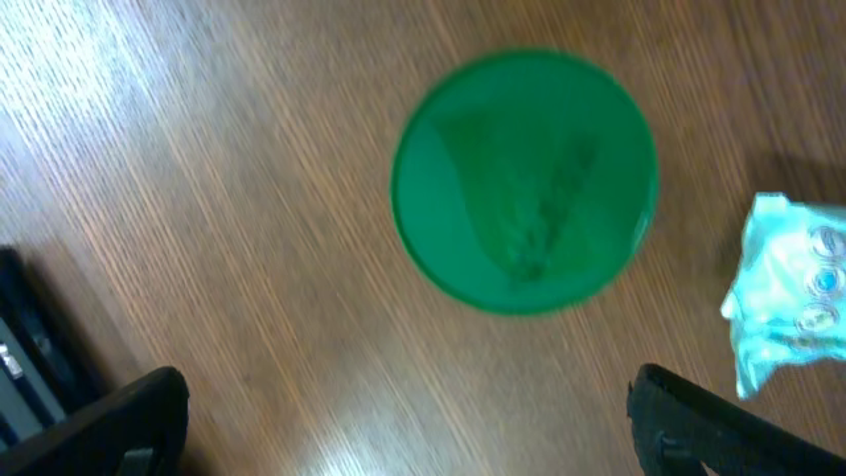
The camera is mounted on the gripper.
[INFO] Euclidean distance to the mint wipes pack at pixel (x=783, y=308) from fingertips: 6.5in
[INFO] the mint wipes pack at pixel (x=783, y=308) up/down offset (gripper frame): down 1.1in
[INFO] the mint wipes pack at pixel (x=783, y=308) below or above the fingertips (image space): above
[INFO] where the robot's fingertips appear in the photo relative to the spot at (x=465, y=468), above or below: above
